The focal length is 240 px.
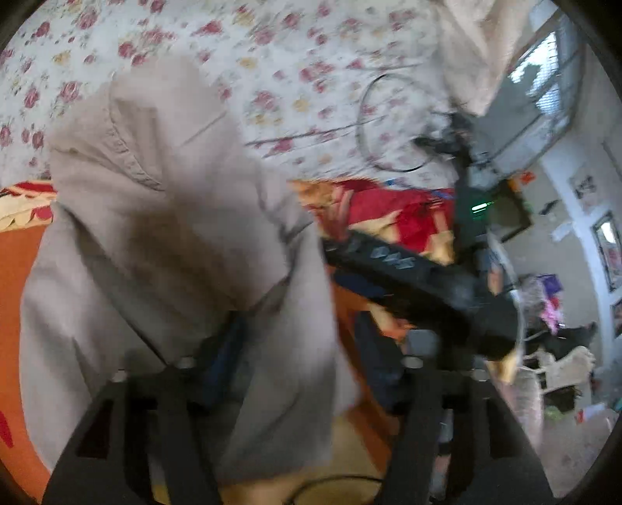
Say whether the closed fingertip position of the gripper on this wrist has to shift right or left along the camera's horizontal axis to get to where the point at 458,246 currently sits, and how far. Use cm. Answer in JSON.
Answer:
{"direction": "right", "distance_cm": 9.9}

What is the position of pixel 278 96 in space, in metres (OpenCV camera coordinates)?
(-0.029, -0.215, 0.274)

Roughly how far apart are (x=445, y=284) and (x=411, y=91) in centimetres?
48.6

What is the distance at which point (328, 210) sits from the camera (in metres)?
0.35

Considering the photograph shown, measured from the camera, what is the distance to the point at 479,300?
10.0 cm

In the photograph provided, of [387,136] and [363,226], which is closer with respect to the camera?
[363,226]

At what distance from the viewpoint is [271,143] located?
0.31 metres

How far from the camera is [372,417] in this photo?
196 millimetres

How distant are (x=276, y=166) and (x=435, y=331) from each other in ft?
0.99

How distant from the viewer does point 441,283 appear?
0.11 meters

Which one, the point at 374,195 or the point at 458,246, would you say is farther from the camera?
the point at 374,195

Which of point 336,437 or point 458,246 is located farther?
point 336,437

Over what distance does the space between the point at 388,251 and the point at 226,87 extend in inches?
10.59

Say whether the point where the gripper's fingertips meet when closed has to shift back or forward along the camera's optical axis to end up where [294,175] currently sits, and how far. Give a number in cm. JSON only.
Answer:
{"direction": "forward", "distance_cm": 23.4}

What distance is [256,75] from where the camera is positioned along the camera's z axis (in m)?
0.25

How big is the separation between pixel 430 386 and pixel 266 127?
12.68 inches

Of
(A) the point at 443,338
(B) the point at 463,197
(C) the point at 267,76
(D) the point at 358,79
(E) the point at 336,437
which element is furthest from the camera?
(D) the point at 358,79

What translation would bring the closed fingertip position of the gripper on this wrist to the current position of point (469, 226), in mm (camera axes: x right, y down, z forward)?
(110, -53, -5)

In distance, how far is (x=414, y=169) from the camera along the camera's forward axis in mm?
438

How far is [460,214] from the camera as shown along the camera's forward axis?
132 mm

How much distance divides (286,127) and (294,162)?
62 mm

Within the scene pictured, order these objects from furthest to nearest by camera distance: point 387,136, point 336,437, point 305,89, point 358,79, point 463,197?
1. point 387,136
2. point 358,79
3. point 305,89
4. point 336,437
5. point 463,197

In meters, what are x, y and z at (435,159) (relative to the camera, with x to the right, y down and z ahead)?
(0.328, -0.231, 0.480)

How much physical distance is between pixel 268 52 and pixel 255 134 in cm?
12.9

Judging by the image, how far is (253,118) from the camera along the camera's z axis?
270 mm

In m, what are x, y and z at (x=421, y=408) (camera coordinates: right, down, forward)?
(0.039, 0.049, 0.058)

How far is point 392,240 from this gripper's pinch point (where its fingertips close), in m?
0.26
